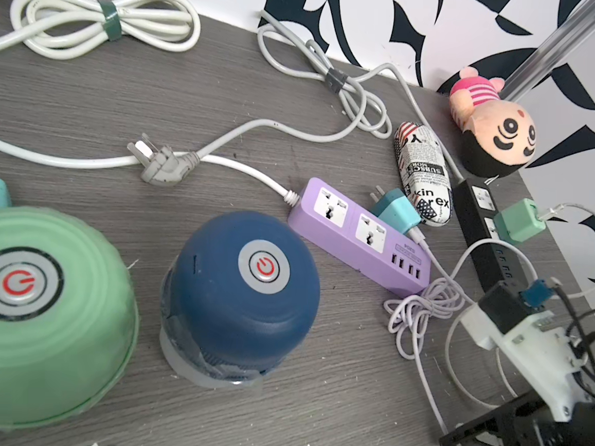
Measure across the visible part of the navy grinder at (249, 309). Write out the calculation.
True size ≈ 7.8 cm
Opposite edges: (174, 262), (301, 342)
Size in pixels = √((301 - 174)² + (342 - 262)²) = 150 px
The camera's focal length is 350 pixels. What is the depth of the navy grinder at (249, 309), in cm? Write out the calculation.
Distance from the camera = focal length × true size / size in pixels = 350 × 7.8 / 150 = 18.2 cm
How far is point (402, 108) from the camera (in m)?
0.57
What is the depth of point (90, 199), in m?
0.28
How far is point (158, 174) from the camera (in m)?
0.29
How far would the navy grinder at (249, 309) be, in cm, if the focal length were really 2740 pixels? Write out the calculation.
Distance from the camera = focal length × true size / size in pixels = 2740 × 7.8 / 150 = 142.5 cm
